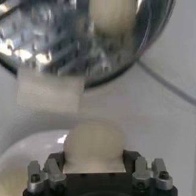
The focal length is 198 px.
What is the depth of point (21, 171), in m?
0.411
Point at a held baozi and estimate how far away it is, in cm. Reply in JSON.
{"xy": [94, 143], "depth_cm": 22.6}
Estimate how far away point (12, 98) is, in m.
0.438
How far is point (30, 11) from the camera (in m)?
0.309
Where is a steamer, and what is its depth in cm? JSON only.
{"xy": [46, 36], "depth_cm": 30.9}
